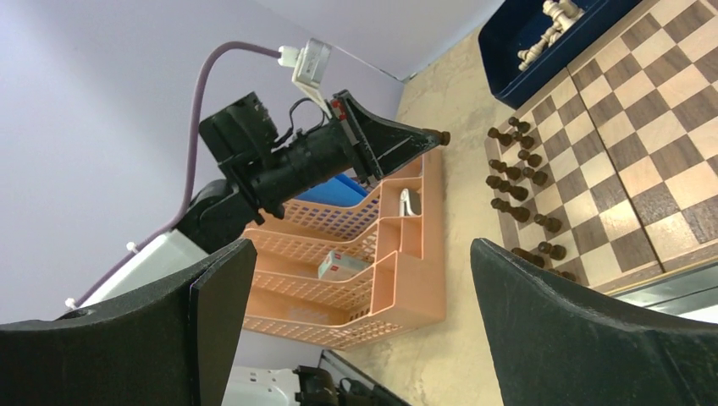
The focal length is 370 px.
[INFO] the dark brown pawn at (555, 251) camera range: 35.9 cm.
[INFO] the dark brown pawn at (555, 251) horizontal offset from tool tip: 18.7 cm right.
